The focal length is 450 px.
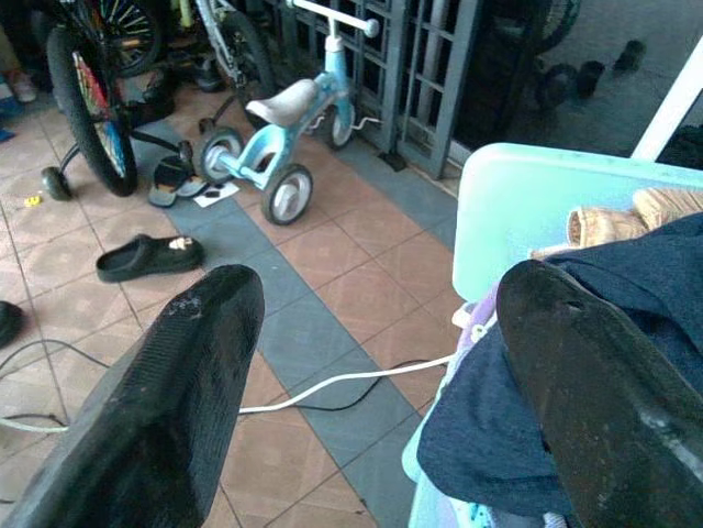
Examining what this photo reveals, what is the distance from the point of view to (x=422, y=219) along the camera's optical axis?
4.152ft

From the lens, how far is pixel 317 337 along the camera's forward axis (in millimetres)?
1013

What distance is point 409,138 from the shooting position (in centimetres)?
138.7

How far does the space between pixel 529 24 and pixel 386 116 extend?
1.478 feet

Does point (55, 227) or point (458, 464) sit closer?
point (458, 464)

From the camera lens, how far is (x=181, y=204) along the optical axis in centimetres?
126.8

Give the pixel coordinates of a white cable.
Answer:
(328, 382)

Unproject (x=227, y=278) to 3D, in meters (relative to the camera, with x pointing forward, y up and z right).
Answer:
(0.087, -0.003, -0.025)

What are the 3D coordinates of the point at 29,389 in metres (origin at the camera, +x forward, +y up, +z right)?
(0.916, -0.261, -0.680)

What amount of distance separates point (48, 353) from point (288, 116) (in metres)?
0.786

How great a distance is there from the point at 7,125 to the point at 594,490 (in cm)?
192.8

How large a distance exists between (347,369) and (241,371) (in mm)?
903

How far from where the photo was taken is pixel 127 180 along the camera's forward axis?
1.231 m

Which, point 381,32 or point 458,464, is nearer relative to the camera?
point 458,464

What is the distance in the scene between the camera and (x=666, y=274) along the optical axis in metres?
0.205

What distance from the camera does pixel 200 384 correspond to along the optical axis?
64 mm

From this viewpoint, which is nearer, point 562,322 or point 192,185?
point 562,322

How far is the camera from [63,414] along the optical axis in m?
0.889
